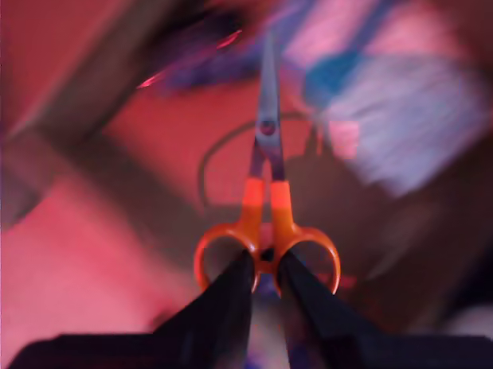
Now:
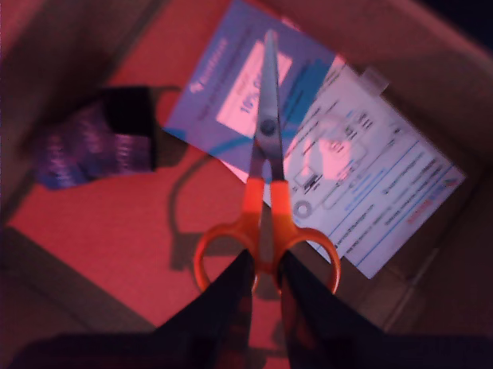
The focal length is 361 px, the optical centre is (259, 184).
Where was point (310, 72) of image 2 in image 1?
[382, 16]
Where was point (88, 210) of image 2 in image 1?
[185, 120]
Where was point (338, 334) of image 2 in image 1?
on the gripper
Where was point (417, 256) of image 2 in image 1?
[454, 182]
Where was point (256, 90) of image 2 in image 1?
[335, 27]
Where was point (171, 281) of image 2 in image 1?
hidden
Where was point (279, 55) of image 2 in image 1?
out of view
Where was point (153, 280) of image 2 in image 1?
[234, 183]
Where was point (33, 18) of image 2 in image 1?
out of view
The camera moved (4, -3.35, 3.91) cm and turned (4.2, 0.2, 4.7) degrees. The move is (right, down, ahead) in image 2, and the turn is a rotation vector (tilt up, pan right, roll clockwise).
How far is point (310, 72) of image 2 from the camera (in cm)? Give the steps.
Same point in image 1: (382, 16)
Lens distortion: small
Without the rotation = (382, 16) rotated by (-4.2, -0.2, -4.7) degrees = (364, 38)
Disparity in x = 364 - 310 = 54 px
Pixels from centre = 364 - 259 = 105 px
Depth = (focal length * move right - pixels from centre * move ahead) / disparity = (361 * 4 - 105 * 3.91) / 54 = (1444 - 410.55) / 54 = 1033.45 / 54 = 19.1 cm
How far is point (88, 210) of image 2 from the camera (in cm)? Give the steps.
Same point in image 1: (185, 120)
Lens distortion: small
Without the rotation = (185, 120) rotated by (-4.2, -0.2, -4.7) degrees = (181, 153)
Disparity in x = 181 - 88 = 93 px
Pixels from centre = 181 - 259 = -78 px
Depth = (focal length * move right - pixels from centre * move ahead) / disparity = (361 * 4 - (-78) * 3.91) / 93 = (1444 - (-304.98)) / 93 = 1748.98 / 93 = 18.8 cm
